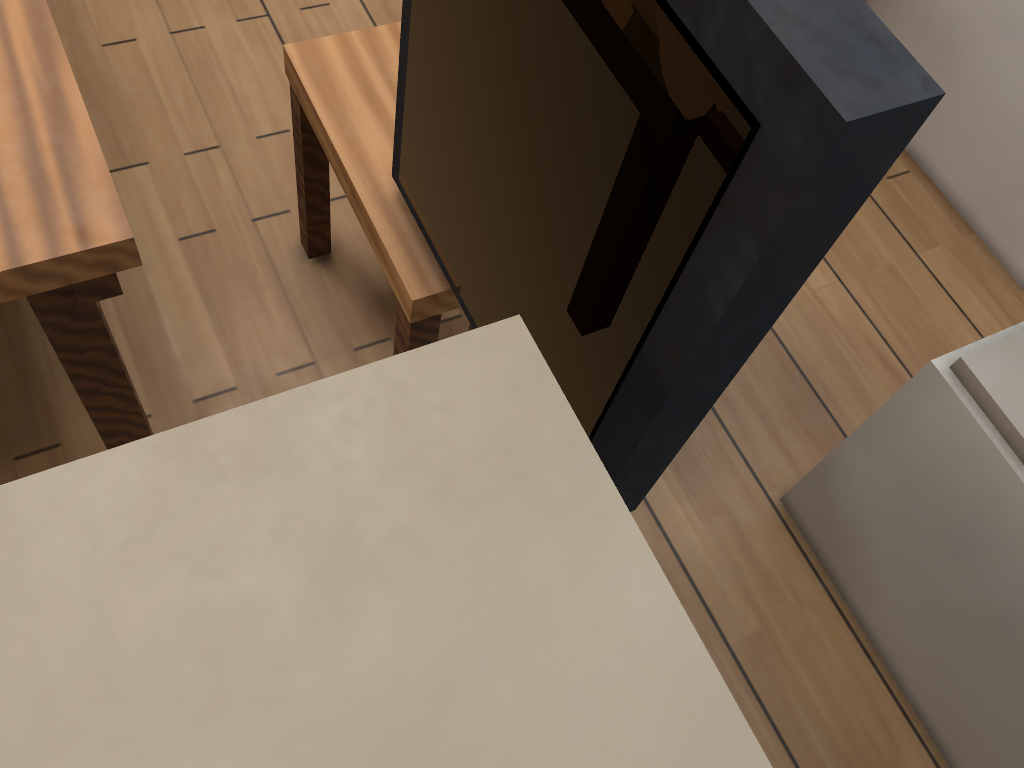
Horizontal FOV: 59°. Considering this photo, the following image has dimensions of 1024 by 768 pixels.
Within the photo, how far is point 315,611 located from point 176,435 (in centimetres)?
16.1

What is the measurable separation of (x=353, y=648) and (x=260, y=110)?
179.0 cm

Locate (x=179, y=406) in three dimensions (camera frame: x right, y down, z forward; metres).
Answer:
(-0.628, 0.043, 1.726)

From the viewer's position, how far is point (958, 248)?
225.0 cm

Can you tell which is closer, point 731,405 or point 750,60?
point 750,60

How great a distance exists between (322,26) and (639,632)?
2.045 m

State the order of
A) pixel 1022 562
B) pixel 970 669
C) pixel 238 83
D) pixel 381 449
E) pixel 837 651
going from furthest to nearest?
1. pixel 238 83
2. pixel 837 651
3. pixel 970 669
4. pixel 1022 562
5. pixel 381 449

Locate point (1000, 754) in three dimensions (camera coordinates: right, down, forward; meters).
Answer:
(0.799, 0.606, 1.494)

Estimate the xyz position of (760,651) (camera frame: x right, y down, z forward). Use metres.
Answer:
(0.455, 0.489, 1.671)

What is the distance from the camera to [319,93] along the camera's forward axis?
1.465 m

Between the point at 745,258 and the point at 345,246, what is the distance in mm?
1422

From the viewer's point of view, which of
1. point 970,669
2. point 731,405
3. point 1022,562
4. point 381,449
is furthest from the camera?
point 731,405

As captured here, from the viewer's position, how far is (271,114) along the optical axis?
83.18 inches

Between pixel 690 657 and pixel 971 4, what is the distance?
2044mm

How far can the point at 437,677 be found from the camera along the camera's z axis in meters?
0.587

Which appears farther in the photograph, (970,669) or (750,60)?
(970,669)

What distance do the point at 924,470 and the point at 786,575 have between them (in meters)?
0.406

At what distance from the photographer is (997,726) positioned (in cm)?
147.9

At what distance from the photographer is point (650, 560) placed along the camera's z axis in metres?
0.649

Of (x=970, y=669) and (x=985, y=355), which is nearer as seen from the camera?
(x=985, y=355)

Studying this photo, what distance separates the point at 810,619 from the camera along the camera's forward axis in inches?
67.56

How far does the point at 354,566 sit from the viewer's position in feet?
2.014

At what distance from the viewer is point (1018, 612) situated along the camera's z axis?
1.361m
